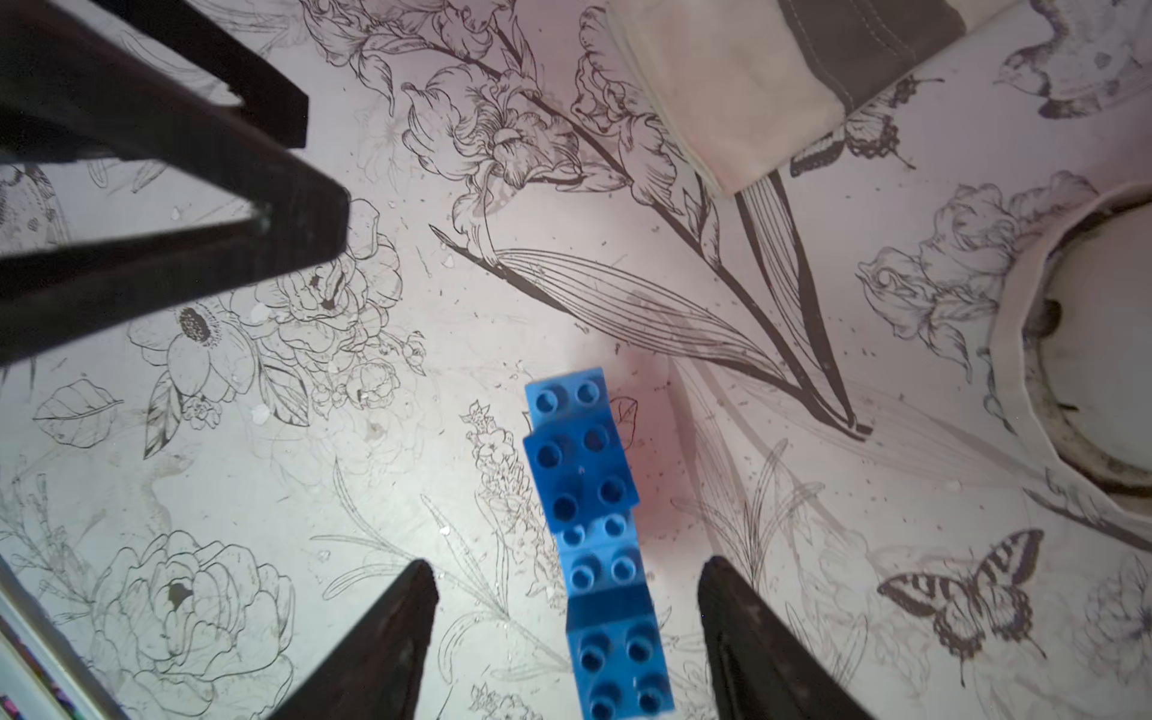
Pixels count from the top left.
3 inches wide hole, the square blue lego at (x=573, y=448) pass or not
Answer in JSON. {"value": true}
